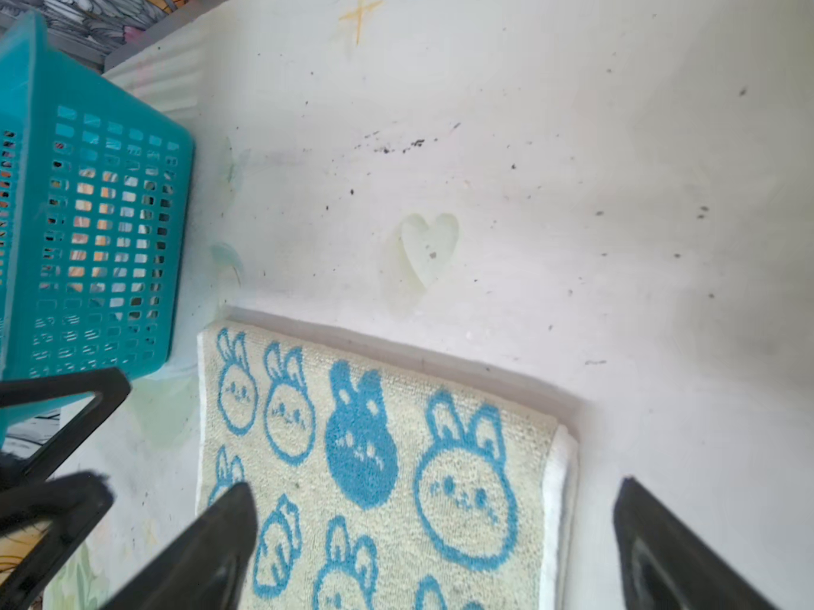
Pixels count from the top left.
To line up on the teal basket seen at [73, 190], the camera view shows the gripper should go up.
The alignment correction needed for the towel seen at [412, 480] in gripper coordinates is 0.9 cm to the left and 7.6 cm down.
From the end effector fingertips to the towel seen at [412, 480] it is 10.0 cm.
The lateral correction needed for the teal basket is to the left.
